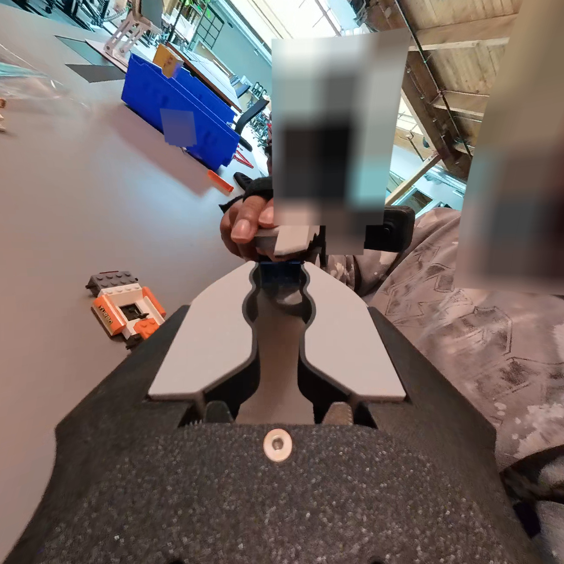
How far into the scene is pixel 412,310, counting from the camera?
It's roughly 37.4 centimetres from the lens.
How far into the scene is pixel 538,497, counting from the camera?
It's roughly 24.4 centimetres from the lens.
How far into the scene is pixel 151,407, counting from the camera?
It's roughly 5.9 centimetres from the lens.
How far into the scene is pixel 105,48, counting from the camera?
It's roughly 76.9 centimetres from the lens.
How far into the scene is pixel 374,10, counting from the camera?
It's roughly 377.9 centimetres from the lens.
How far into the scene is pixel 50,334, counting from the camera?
It's roughly 16.9 centimetres from the lens.
